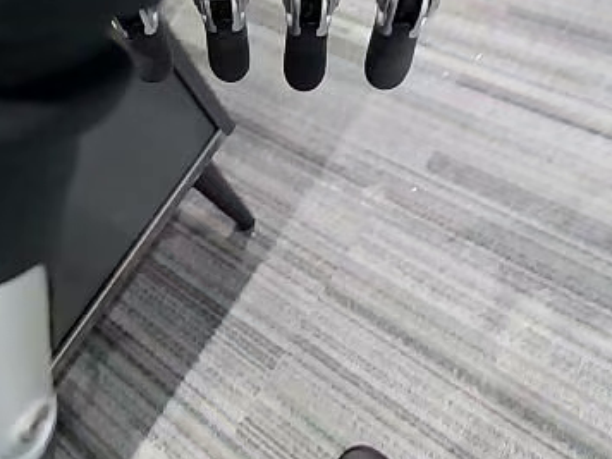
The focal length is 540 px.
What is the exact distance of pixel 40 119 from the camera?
6.3 centimetres

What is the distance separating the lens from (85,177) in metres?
0.361

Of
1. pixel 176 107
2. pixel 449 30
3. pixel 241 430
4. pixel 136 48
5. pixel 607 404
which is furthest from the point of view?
pixel 449 30

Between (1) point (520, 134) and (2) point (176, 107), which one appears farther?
(1) point (520, 134)

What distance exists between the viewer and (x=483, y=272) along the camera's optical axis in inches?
24.24

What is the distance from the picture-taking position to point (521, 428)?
21.83 inches

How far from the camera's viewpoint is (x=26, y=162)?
0.212 ft

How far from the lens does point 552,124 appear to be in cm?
66.3

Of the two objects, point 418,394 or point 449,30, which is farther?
point 449,30

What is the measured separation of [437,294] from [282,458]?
243 millimetres

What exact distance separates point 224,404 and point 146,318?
0.501 ft

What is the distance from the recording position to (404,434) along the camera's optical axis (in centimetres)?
57.5

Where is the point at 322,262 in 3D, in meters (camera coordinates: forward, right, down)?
(0.662, 0.019, 0.039)

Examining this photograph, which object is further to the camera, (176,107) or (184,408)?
(184,408)

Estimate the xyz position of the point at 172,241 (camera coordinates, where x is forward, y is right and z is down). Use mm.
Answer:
(721, -180, 16)

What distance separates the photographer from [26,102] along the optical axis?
0.061 meters

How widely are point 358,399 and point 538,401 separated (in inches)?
6.90

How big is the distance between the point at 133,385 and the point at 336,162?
37.9 cm

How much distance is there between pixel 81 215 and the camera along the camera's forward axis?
0.376 m

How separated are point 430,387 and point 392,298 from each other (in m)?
0.101

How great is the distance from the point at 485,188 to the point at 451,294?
13.6 cm

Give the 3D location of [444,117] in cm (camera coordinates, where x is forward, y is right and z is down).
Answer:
(69.9, 17.5, -14.3)

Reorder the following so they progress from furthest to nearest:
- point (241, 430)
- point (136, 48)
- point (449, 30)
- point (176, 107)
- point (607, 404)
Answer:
1. point (449, 30)
2. point (241, 430)
3. point (607, 404)
4. point (176, 107)
5. point (136, 48)
